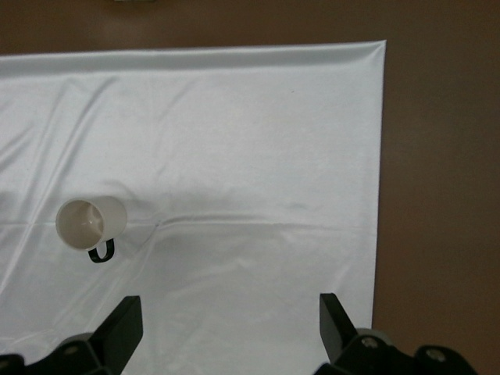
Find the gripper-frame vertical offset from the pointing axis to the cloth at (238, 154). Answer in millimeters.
It's 77 mm up.

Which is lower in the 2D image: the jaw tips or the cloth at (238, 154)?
The jaw tips are lower in the 2D image.

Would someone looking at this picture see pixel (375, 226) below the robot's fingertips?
No.

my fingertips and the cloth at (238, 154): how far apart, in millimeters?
That's about 434 mm.

